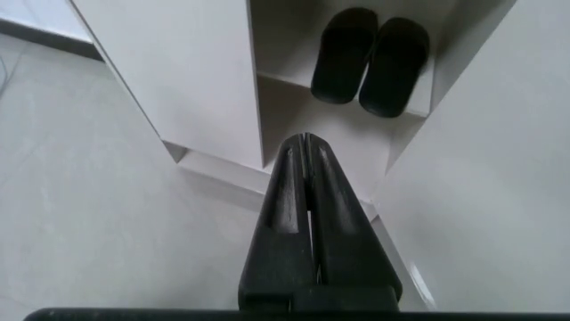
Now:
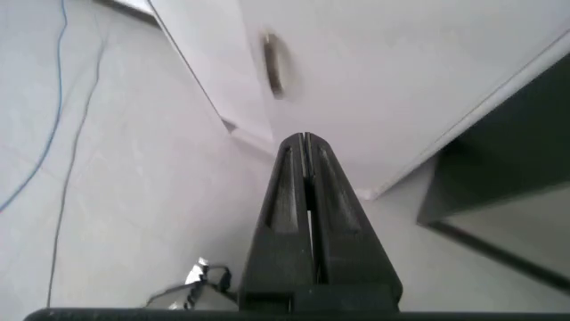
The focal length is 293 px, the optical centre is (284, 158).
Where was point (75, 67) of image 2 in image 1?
out of view
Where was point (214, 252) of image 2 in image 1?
out of view
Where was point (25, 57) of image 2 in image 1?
out of view
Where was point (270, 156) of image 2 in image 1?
[231, 188]
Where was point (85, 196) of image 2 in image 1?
out of view
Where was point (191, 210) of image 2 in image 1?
[127, 276]
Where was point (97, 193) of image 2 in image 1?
out of view
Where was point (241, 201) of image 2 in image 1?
[198, 253]
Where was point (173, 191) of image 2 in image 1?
[100, 252]
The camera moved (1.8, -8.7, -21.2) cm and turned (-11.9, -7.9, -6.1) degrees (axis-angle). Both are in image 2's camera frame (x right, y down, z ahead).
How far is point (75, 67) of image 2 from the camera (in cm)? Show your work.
Same point in image 1: out of view, so can't triangulate
Estimated depth ≈ 121.0 cm
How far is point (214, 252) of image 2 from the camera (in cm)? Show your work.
Same point in image 1: out of view, so can't triangulate
Estimated depth ≈ 99.8 cm
